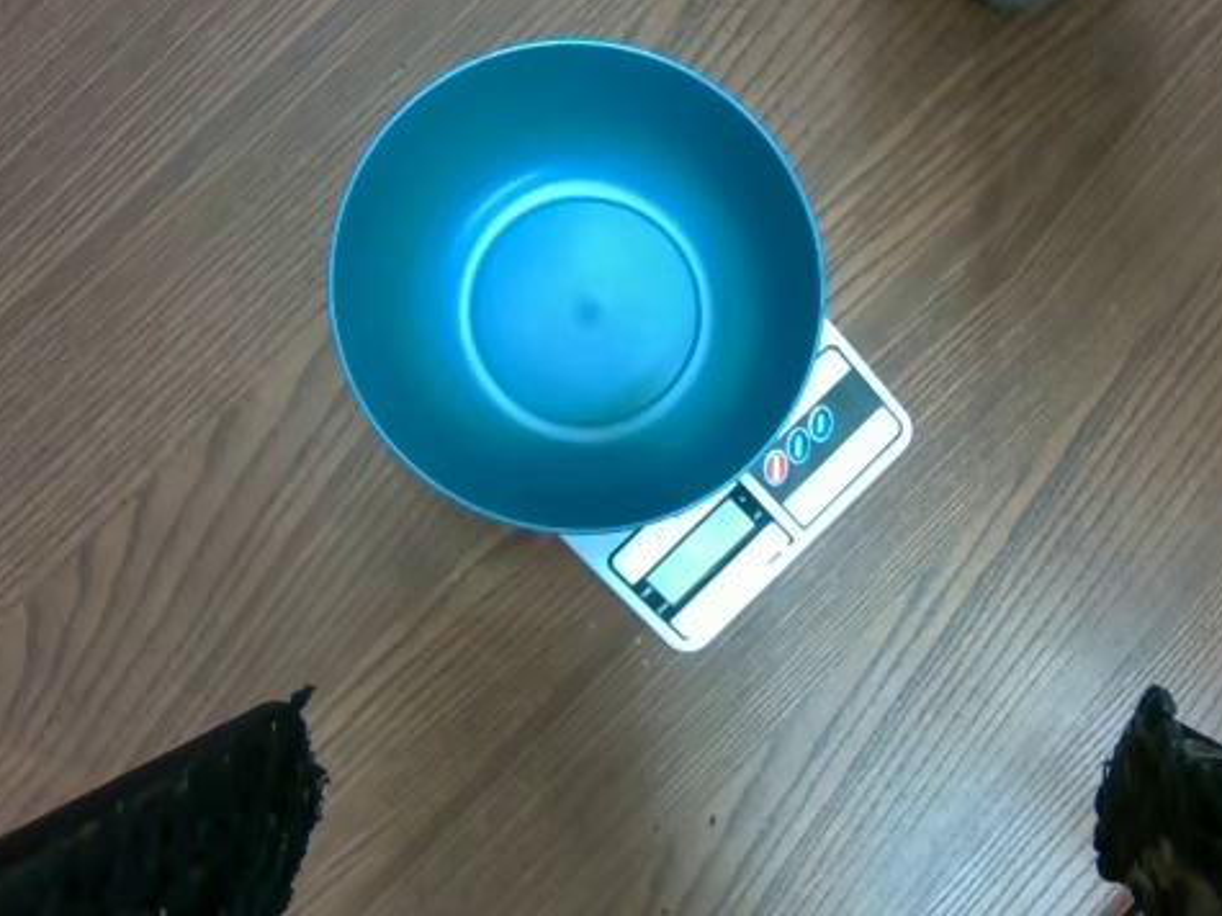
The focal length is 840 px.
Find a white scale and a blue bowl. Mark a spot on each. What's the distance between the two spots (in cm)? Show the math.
White scale: at (685, 567), depth: about 37.6 cm
Blue bowl: at (577, 263), depth: about 34.3 cm
Difference in the image plane: about 13.6 cm
Depth difference = 37.6 - 34.3 = 3.3 cm
Distance = sqrt(difference in the image plane^2 + depth difference^2) = sqrt(13.6^2 + 3.3^2) = 14.0 cm
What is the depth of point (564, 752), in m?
0.387
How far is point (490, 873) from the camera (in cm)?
38.4
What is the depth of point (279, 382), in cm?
36.6
